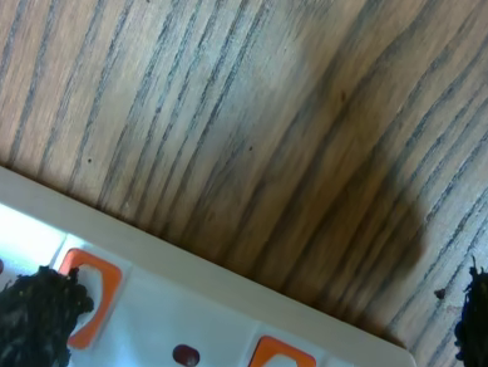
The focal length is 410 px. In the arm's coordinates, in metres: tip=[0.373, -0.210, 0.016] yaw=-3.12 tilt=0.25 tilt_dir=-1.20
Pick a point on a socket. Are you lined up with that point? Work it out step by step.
Socket: at (188, 303)
Spot straight below the gripper: (280, 246)
Offset right in the image ~ -0.022 m
Offset up in the image ~ -0.009 m
Image right, in the arm's axes = (cos(yaw), sin(yaw)) = (cos(-3.12), sin(-3.12)) = (-1.000, -0.022)
Image up, in the arm's axes = (-sin(yaw), cos(yaw)) = (0.022, -1.000)
Move = offset right * image right + offset up * image up = -0.022 * (-1.000, -0.022) + (-0.009) * (0.022, -1.000) = (0.022, 0.009) m
Target = tip + move = (0.373, -0.210) + (0.022, 0.009) = (0.395, -0.201) m
Length of the move = sqrt(0.022**2 + 0.009**2) = 0.024 m
Lined up (within 0.02 m)? 0.024 >= 0.02, so no
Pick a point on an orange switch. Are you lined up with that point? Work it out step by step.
Orange switch: at (108, 277)
Spot straight below the gripper: (280, 246)
Offset right in the image ~ -0.043 m
Offset up in the image ~ -0.002 m
Image right, in the arm's axes = (cos(yaw), sin(yaw)) = (cos(-3.12), sin(-3.12)) = (-1.000, -0.022)
Image up, in the arm's axes = (-sin(yaw), cos(yaw)) = (0.022, -1.000)
Move = offset right * image right + offset up * image up = -0.043 * (-1.000, -0.022) + (-0.002) * (0.022, -1.000) = (0.043, 0.003) m
Target = tip + move = (0.373, -0.210) + (0.043, 0.003) = (0.416, -0.207) m
Length of the move = sqrt(0.043**2 + 0.003**2) = 0.043 m
Lined up (within 0.02 m)? 0.043 >= 0.02, so no
